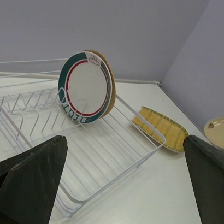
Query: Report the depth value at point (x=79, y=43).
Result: about 77 centimetres
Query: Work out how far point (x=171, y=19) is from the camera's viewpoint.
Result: about 87 centimetres
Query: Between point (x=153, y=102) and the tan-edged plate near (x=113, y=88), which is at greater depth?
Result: point (x=153, y=102)
